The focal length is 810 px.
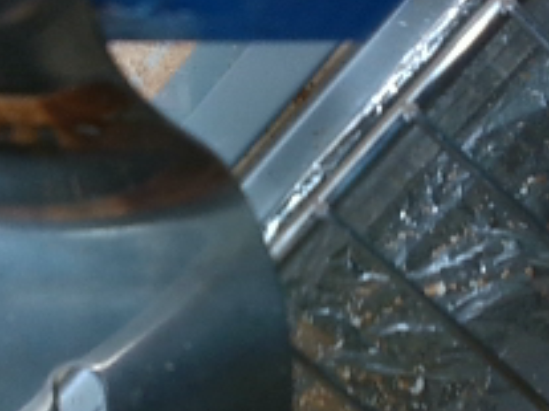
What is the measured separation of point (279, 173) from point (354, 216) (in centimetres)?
2.0

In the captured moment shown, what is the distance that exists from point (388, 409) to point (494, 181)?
5.7cm

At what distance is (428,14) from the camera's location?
0.511 ft

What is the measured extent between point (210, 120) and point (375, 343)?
62 mm

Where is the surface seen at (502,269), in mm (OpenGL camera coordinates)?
(50, -14, -181)

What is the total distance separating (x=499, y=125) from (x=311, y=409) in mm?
75

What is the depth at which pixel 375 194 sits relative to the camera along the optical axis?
0.555 feet

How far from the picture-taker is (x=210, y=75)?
17.1 cm

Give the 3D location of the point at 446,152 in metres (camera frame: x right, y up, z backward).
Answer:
(0.037, 0.011, -0.175)

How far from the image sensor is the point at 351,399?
18.5 cm

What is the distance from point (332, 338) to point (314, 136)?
0.048 meters

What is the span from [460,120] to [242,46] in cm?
4.8

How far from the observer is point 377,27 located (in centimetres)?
15.1

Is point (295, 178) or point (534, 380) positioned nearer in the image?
point (295, 178)

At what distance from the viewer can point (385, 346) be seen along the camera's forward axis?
0.183 meters

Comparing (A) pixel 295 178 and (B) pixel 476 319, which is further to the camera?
(B) pixel 476 319

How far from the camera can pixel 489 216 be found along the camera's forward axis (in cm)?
17.9

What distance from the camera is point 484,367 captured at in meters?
0.185

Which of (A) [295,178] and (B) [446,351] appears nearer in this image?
(A) [295,178]

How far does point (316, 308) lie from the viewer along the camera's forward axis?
0.179 m

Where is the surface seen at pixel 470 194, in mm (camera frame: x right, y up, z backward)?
(42, 2, -178)
